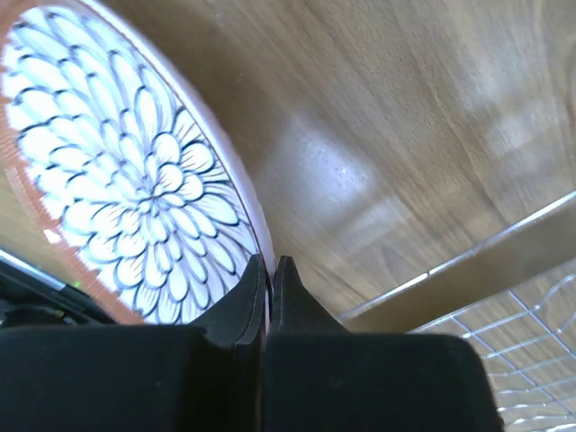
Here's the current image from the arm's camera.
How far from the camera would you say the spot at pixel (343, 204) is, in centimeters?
24.1 centimeters
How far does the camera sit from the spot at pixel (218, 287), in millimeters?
192 millimeters
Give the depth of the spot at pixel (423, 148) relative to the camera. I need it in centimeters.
21.0 centimeters
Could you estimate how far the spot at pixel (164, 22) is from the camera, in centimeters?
17.2 centimeters
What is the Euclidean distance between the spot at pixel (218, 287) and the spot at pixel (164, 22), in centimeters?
13.7 centimeters
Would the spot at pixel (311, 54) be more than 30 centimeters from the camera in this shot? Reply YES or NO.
NO
